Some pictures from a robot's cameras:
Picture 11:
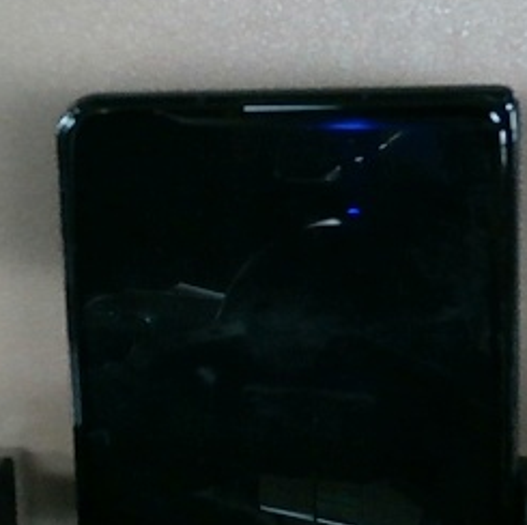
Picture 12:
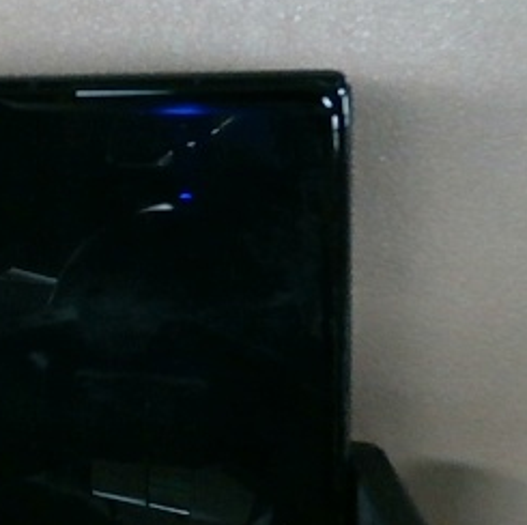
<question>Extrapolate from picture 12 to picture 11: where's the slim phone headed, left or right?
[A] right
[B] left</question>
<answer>[A]</answer>
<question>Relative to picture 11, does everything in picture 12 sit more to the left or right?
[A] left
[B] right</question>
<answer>[A]</answer>
